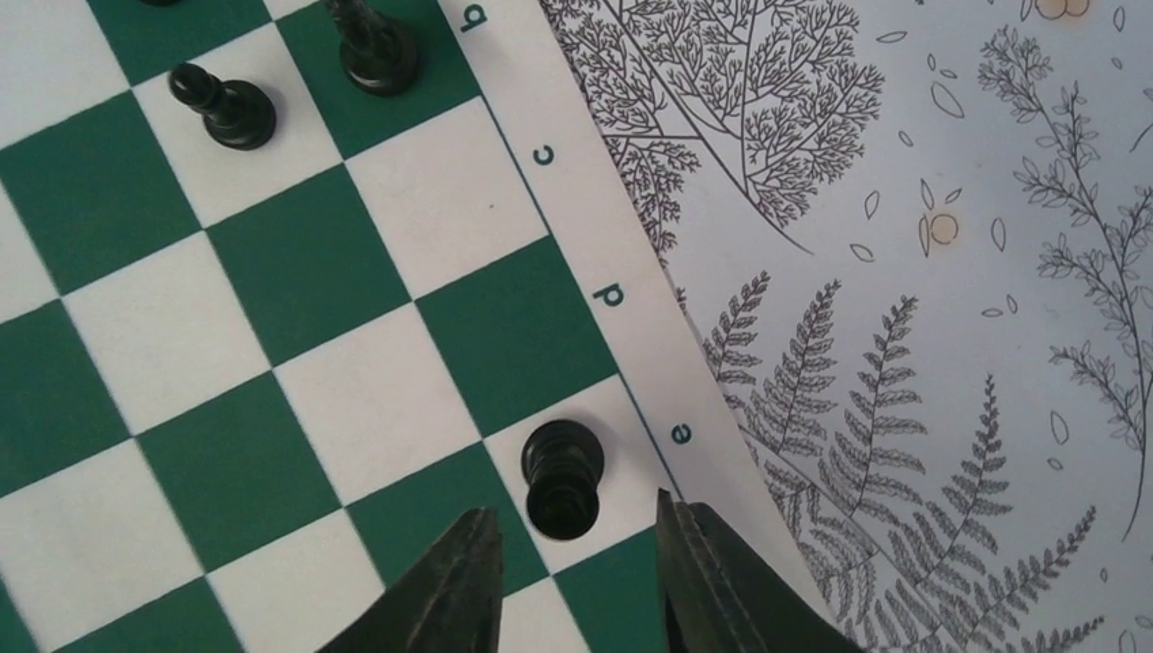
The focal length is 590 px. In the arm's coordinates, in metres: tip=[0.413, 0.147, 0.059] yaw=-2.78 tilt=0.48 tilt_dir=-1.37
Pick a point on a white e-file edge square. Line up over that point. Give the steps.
White e-file edge square: at (619, 422)
Where the gripper would land: (588, 526)
Offset right in the picture ≈ 0.009 m
Offset up in the picture ≈ 0.014 m
Picture right, in the arm's axes = (cos(yaw), sin(yaw)) = (cos(-2.78), sin(-2.78)) = (-0.935, -0.354)
Picture up, in the arm's axes = (-sin(yaw), cos(yaw)) = (0.354, -0.935)
Move = offset right × picture right + offset up × picture up = 0.009 × (-0.935, -0.354) + 0.014 × (0.354, -0.935) = (-0.003, -0.016) m
Goal = tip + move = (0.413, 0.147) + (-0.003, -0.016) = (0.410, 0.131) m
Distance to move = √((-0.003)² + (-0.016)²) = 0.016 m
Lined up already (within 0.02 m)? 0.016 < 0.02, so yes
